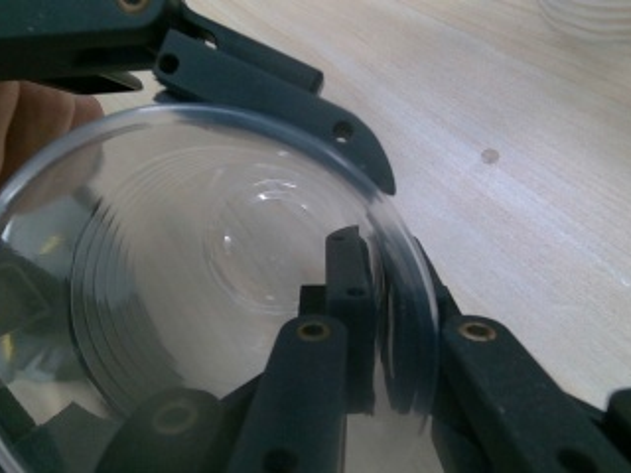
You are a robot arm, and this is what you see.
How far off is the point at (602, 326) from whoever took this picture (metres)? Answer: 0.121 metres
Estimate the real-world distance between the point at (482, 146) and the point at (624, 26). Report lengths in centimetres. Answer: 6.1 centimetres
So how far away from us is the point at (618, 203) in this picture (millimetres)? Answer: 130 millimetres
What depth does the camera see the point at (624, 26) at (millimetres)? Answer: 144 millimetres
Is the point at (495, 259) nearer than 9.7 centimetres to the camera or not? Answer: no
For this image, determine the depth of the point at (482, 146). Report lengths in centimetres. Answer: 15.8 centimetres
